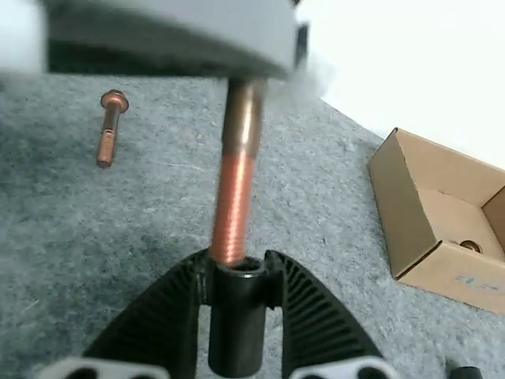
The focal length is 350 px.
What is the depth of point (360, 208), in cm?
33.2
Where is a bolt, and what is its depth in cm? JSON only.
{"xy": [237, 190], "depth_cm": 11.1}
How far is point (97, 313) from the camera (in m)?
0.182
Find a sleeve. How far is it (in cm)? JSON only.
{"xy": [237, 317], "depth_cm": 11.1}
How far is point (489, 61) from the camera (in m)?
0.366
